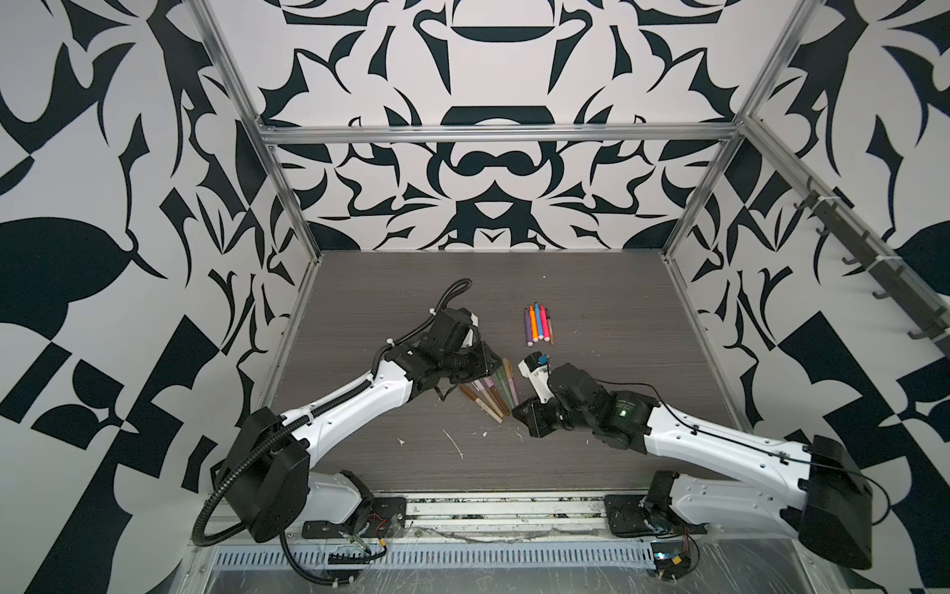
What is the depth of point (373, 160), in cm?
101.5
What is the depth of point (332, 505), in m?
0.587
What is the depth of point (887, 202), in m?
0.615
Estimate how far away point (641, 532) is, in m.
0.732
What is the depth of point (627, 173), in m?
1.065
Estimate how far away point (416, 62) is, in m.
0.838
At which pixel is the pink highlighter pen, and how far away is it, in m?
(546, 336), 1.018 m
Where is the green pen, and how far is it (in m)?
(553, 316), 1.072 m
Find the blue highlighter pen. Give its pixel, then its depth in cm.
(540, 334), 101.9 cm
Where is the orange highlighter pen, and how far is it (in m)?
(534, 329), 1.029 m
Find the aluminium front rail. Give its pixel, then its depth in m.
(427, 517), 0.764 m
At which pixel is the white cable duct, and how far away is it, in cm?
(578, 555), 71.3 cm
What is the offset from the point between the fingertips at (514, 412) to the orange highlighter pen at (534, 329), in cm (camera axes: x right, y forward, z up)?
8.0, 25.5, 14.4
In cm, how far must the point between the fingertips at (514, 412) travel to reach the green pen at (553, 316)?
37.5
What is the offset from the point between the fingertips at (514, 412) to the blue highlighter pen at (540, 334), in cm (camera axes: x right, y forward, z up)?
9.6, 24.5, 13.2
